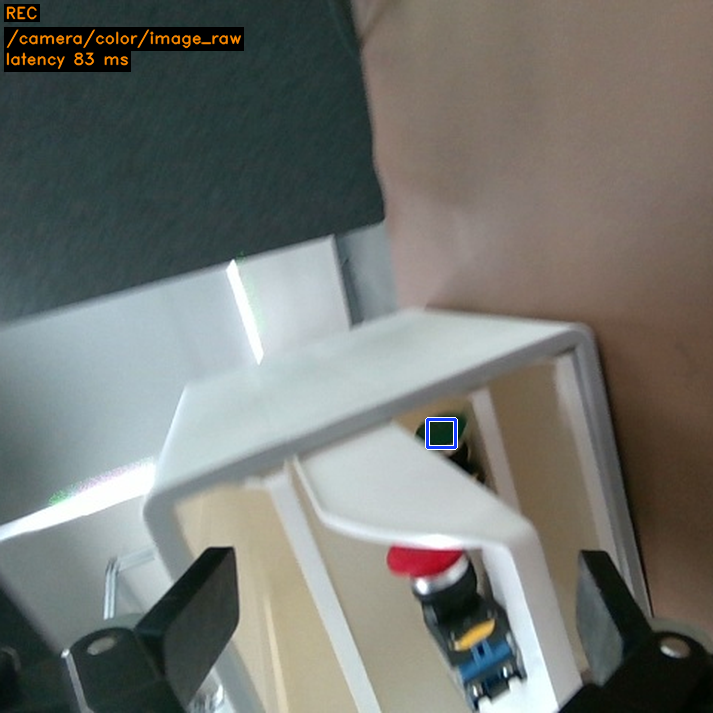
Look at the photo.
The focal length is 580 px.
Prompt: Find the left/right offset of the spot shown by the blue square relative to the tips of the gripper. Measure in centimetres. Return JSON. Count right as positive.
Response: {"right_cm": 0.9}

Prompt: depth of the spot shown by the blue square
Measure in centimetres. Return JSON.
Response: {"value_cm": 41.8}

